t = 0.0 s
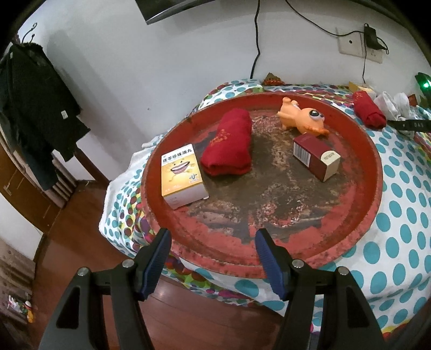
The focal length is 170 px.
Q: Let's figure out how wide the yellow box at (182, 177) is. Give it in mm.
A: 51mm
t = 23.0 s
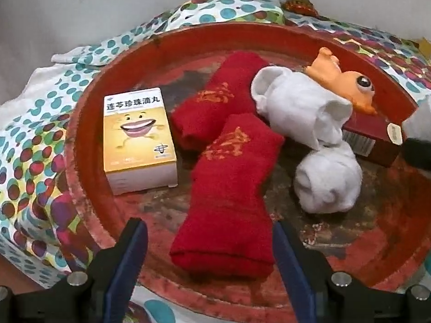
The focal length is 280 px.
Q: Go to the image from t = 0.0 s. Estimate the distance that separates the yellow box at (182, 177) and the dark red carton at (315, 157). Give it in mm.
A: 157mm
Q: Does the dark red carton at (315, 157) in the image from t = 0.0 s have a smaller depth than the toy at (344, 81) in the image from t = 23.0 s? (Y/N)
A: Y
